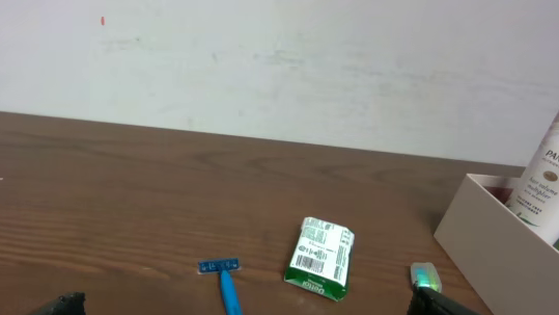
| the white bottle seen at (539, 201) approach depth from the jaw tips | 19.8 centimeters |
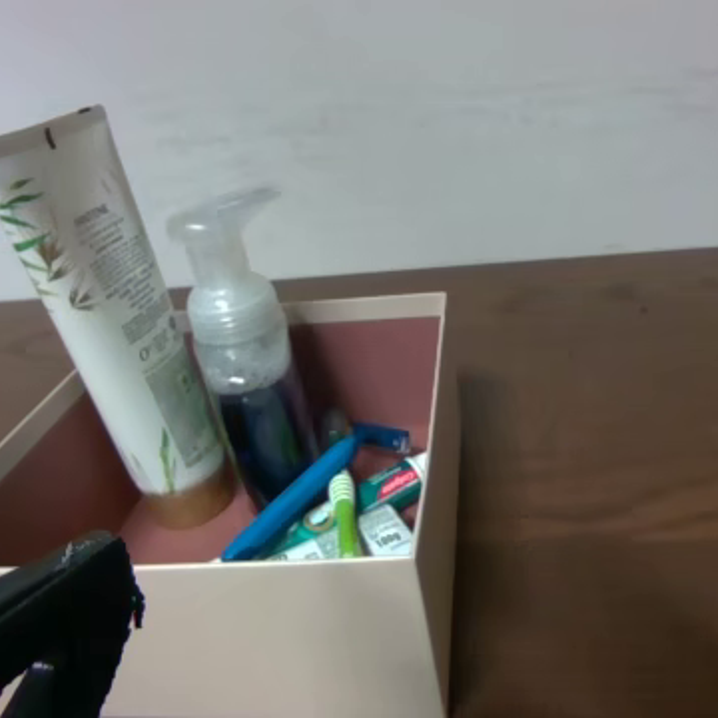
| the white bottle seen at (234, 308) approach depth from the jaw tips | 20.0 centimeters |
